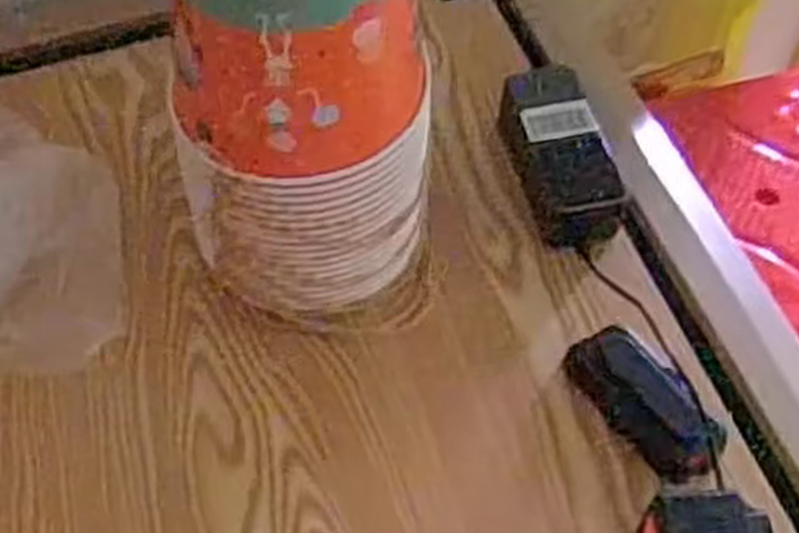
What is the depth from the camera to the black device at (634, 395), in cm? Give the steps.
Edges: (585, 337), (707, 474)
True size across the view ≈ 11.6 cm
Apparent size = √((707 − 585)² + (474 − 337)²) = 183 px
Focal length ≈ 1070 px
Depth = focal length × true size ÷ apparent size = 1070 × 11.6 ÷ 183 = 67.8 cm
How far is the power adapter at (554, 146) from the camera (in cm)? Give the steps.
Edges: (524, 71), (596, 245)
True size across the view ≈ 13.5 cm
Apparent size = √((596 − 524)² + (245 − 71)²) = 188 px
Depth = focal length × true size ÷ apparent size = 1070 × 13.5 ÷ 188 = 76.8 cm
